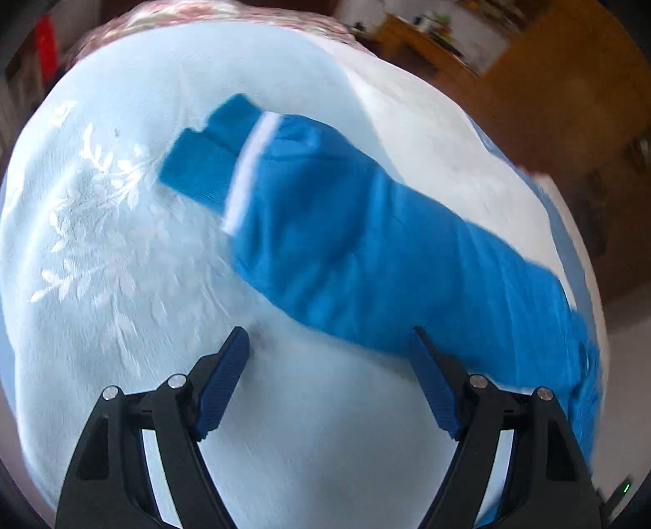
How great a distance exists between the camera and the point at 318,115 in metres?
0.184

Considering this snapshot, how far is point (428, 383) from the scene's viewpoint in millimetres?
87

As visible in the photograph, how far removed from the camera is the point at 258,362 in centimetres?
10.5

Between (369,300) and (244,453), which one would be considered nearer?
(244,453)

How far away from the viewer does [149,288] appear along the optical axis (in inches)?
3.74

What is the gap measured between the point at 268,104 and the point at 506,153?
2085mm

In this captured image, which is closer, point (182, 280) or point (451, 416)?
point (451, 416)

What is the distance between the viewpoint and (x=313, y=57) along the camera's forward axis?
228 mm

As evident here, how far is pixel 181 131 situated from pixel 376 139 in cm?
15.3

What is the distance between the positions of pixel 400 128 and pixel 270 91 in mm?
129

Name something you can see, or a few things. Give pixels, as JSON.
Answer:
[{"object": "knit cuff", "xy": [206, 160]}, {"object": "floor", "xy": [630, 326]}]

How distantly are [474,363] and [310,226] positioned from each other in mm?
140

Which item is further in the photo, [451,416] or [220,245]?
[220,245]

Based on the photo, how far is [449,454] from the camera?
0.375ft

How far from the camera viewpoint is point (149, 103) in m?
0.128

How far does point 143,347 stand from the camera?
0.280 ft

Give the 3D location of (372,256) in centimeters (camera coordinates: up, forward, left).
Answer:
(0.4, 12.9, -2.4)

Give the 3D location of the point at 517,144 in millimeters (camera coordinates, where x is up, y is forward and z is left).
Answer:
(925, 1362, -1464)
